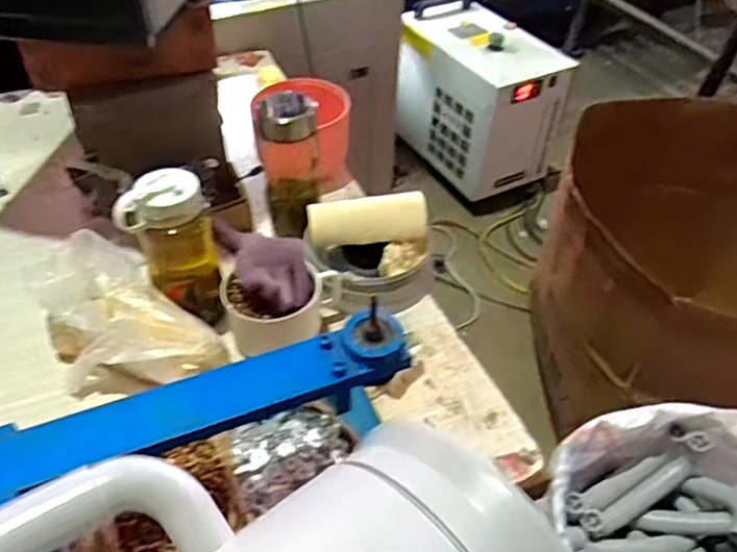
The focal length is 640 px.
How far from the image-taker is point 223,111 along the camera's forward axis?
1.380 meters

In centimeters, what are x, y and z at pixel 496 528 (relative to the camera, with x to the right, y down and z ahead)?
(5.4, 10.6, 27.1)

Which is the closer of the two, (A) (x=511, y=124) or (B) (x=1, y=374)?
(B) (x=1, y=374)

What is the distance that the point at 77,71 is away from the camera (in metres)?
0.762

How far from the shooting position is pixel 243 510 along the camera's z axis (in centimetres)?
54.2

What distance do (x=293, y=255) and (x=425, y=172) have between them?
1.489 metres

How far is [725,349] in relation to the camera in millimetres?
1004

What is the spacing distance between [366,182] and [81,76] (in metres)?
1.017

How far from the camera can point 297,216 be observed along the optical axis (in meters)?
0.838

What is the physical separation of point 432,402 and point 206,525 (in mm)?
423

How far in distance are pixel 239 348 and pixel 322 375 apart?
0.902 ft

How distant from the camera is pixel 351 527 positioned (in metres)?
0.286

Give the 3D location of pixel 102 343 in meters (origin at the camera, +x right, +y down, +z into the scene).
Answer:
(-0.282, 0.071, 0.663)

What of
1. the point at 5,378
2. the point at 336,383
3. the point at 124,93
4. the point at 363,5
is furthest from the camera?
the point at 363,5

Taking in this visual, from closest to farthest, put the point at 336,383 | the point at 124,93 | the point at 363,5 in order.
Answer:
the point at 336,383 < the point at 124,93 < the point at 363,5

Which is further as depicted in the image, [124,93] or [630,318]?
[630,318]

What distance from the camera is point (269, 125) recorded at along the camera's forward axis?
2.508 feet

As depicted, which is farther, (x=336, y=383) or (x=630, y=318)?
(x=630, y=318)

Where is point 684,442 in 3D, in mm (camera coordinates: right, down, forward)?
(397, 209, 822)

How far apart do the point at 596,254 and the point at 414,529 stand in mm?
929

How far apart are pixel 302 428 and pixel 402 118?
168.6 cm

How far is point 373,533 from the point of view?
0.925 feet

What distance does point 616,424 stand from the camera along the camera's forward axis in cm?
79.7
